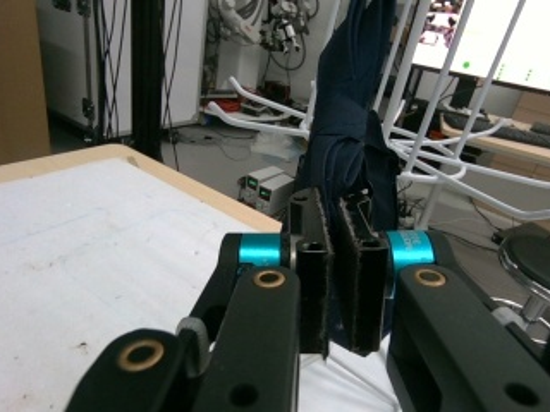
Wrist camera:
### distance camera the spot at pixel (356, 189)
Roughly 0.14 m

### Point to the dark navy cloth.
(351, 129)

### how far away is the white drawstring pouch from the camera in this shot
Not in this picture

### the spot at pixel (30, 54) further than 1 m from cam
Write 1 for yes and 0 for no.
1

